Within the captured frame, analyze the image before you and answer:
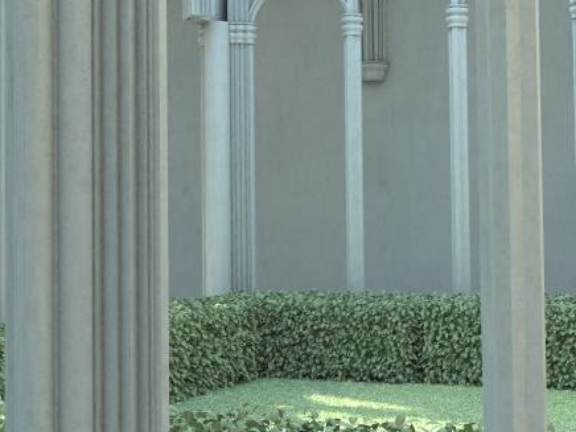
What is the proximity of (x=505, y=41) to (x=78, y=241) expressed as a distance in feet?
5.47

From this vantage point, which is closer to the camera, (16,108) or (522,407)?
(522,407)

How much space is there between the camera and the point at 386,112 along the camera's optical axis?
57.9ft

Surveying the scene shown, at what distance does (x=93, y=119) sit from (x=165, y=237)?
492 millimetres

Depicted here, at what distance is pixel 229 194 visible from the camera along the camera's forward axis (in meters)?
13.9

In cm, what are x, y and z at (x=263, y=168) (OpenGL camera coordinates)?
(-37, 75, -1868)

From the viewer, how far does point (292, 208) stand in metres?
18.4

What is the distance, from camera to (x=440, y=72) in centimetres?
1721

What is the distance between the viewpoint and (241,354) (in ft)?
40.2

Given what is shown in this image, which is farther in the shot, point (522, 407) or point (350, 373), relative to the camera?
point (350, 373)

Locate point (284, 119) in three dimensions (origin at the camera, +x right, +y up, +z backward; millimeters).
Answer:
(-46, 1514, -18485)

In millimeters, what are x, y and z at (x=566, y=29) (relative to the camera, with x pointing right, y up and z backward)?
(3945, 2651, -16273)

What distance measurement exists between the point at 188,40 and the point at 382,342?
28.6ft

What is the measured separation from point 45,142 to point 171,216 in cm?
1533

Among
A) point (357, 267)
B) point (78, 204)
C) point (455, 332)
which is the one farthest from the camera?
point (357, 267)

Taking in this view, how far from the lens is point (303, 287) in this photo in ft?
60.2

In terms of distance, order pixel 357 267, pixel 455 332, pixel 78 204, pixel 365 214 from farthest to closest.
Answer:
pixel 365 214 > pixel 357 267 > pixel 455 332 > pixel 78 204

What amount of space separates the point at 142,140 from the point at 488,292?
1.40 meters

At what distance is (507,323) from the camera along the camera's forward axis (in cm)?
361

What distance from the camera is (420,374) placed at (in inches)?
465

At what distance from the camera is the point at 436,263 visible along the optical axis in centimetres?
1727

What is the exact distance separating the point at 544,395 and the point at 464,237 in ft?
29.8
